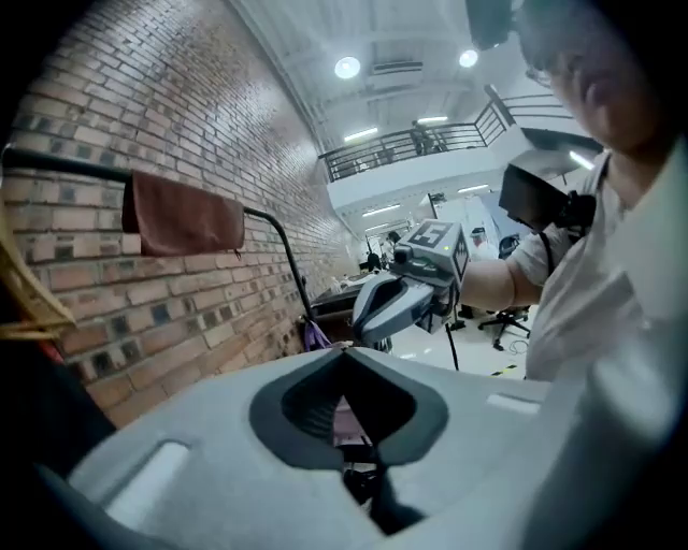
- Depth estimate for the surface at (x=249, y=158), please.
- Roughly 80.0 cm.
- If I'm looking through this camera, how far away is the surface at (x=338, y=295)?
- Roughly 113.9 cm.
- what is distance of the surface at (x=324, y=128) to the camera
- Roughly 372.2 cm.
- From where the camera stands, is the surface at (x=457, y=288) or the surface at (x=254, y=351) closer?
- The surface at (x=457, y=288).
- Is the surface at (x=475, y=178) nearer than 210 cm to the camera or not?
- No.
